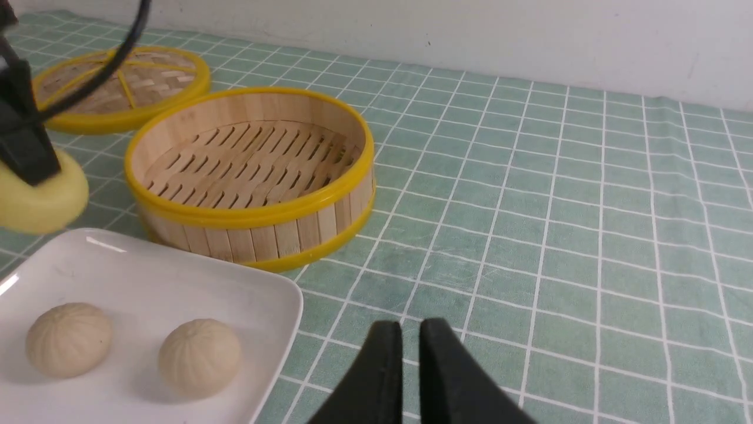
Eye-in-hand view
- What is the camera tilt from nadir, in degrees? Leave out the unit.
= 52
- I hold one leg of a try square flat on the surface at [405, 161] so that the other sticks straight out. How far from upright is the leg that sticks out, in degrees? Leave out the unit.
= 0
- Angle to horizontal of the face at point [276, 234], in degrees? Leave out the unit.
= 85
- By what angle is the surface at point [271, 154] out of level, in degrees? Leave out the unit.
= 1
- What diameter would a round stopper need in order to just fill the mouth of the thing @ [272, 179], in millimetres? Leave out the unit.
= 221
